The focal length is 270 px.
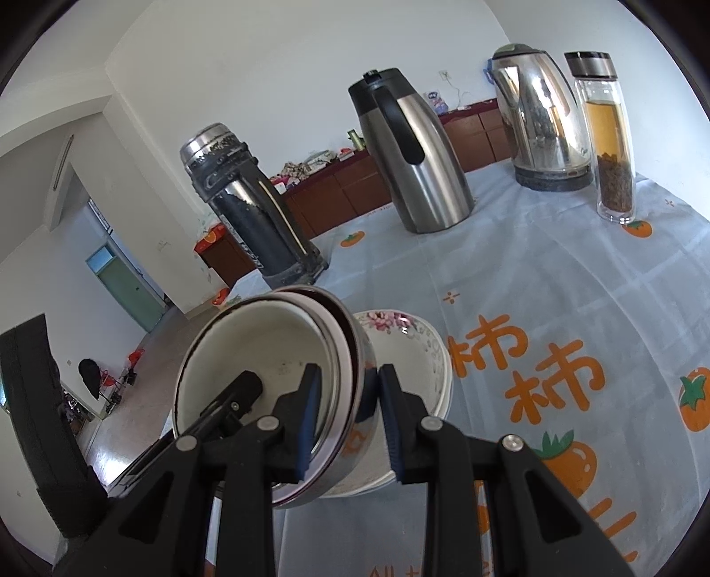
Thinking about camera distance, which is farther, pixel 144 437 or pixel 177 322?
pixel 177 322

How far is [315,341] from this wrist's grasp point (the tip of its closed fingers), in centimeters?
2.6

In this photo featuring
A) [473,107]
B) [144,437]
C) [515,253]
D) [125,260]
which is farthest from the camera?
[125,260]

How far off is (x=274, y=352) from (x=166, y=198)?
329.6cm

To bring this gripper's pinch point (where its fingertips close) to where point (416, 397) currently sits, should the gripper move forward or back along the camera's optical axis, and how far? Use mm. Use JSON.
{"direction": "back", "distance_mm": 35}

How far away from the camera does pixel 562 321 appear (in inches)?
7.22

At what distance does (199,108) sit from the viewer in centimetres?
184.0

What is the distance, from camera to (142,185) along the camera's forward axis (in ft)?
7.65

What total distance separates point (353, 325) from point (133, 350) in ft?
19.40

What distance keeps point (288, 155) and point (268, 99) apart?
592 mm

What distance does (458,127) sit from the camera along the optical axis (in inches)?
61.51

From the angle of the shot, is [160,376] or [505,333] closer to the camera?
[505,333]

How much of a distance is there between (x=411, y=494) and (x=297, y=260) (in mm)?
386

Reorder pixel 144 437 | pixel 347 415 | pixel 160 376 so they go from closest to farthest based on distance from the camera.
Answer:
pixel 347 415, pixel 144 437, pixel 160 376

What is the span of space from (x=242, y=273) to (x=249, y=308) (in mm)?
2643

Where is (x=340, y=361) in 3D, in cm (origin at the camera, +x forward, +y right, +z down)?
(10.7, -0.3, 2.3)

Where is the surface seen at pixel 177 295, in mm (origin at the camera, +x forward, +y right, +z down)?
(3428, -2487, -121)

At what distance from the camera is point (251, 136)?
81.34 inches

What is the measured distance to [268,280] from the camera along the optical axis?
484mm

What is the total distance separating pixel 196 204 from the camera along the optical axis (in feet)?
8.25

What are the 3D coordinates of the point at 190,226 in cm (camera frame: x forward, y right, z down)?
(266.9, -180.2, -89.2)

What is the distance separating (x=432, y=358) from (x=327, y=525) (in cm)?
15.9

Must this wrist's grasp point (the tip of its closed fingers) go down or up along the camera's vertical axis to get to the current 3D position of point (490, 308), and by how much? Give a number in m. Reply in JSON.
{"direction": "up", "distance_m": 0.032}

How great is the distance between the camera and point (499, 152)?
5.281ft

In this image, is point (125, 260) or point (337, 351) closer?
point (337, 351)

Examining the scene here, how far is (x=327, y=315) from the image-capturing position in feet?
0.41

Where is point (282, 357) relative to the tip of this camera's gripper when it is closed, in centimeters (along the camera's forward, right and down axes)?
(2.8, -4.0, -0.4)
